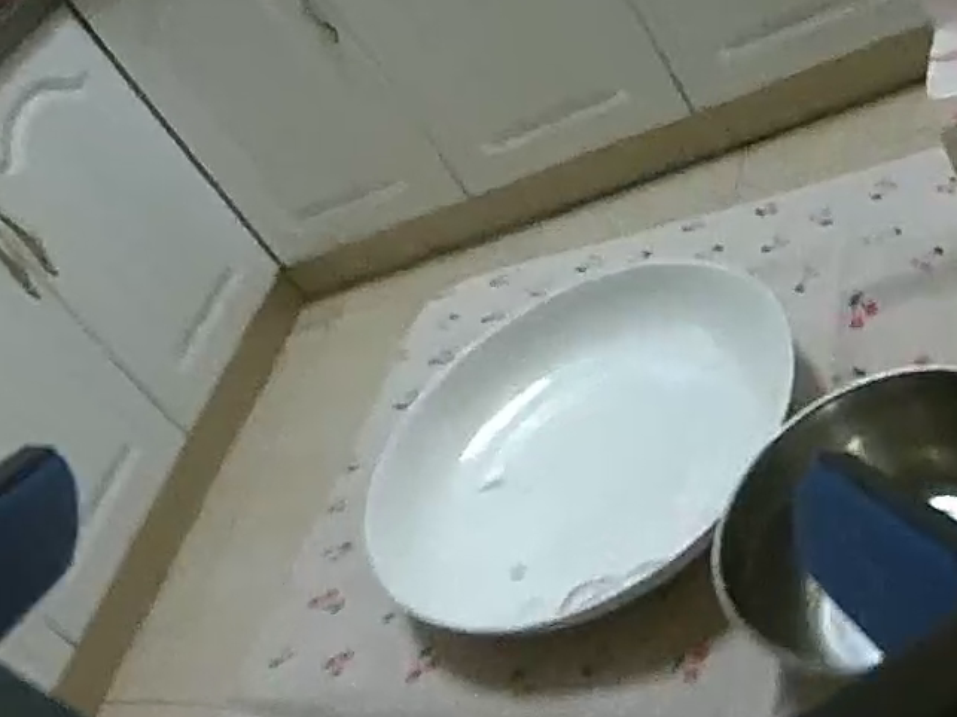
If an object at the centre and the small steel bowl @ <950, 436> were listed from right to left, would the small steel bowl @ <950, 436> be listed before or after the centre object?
Before.
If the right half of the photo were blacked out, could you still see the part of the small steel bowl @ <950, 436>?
No.
